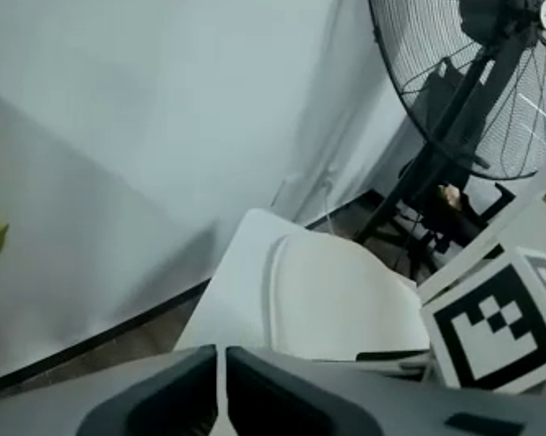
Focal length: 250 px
**Question:** depth of point 91,367
Use cm.
**Answer:** 47.0 cm.

**Question:** depth of point 228,310
Use cm.
**Answer:** 29.4 cm.

**Question:** depth of point 340,100
Use cm.
**Answer:** 60.5 cm.

**Question:** depth of point 348,87
Use cm.
**Answer:** 59.3 cm.

**Question:** depth of point 371,305
Use cm.
**Answer:** 38.5 cm.

**Question:** depth of point 189,189
Use cm.
**Answer:** 40.8 cm.

**Question:** What's the distance from my viewpoint to point 266,271 in cm?
**Answer:** 36.6 cm.

